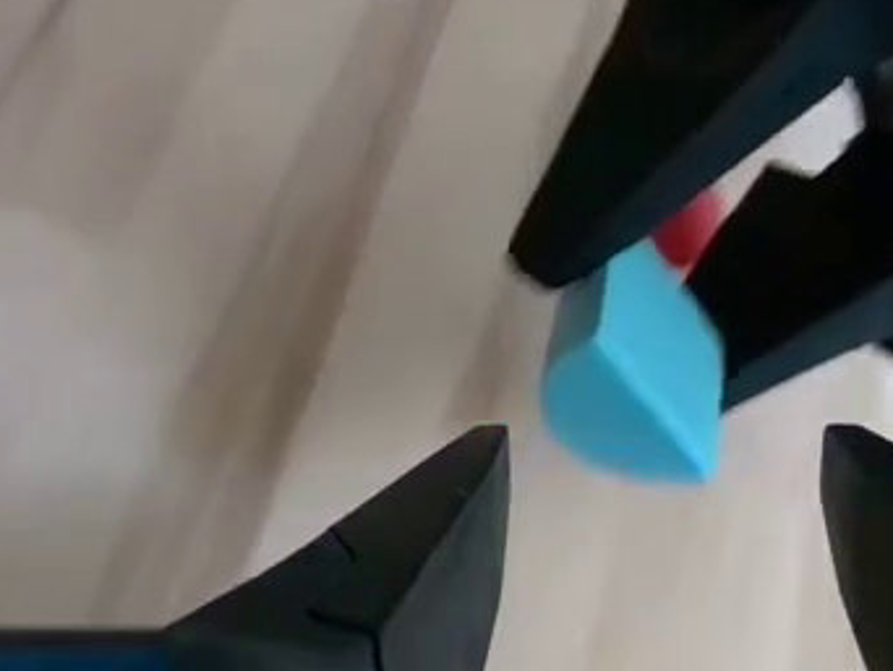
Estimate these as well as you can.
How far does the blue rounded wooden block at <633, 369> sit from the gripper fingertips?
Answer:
Distance from the fingertips to the blue rounded wooden block at <633, 369>: 0.014 m.
